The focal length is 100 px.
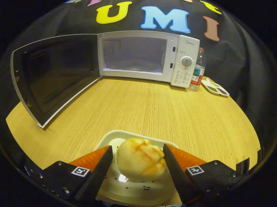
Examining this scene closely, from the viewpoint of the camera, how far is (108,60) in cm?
39.0

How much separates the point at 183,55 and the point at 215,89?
29.6 cm

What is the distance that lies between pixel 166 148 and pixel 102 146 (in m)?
0.11

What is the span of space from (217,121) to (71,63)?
20.10 inches

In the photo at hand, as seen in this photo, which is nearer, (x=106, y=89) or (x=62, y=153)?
(x=62, y=153)

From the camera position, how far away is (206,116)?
0.833ft

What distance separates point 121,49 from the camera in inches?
13.60

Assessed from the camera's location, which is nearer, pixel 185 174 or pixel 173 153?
pixel 185 174

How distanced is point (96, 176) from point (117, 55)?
434mm

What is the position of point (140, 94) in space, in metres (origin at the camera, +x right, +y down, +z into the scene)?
(0.007, -0.036, 0.333)

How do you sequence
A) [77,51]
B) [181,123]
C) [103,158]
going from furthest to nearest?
1. [77,51]
2. [181,123]
3. [103,158]

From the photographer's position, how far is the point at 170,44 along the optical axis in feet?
0.91

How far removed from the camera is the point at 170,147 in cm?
12.5

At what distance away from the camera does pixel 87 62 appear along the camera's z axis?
1.095 ft

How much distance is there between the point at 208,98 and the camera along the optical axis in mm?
347

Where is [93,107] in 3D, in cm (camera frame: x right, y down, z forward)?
(-12.6, 1.1, 26.2)

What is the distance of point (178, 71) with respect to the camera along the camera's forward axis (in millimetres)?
334

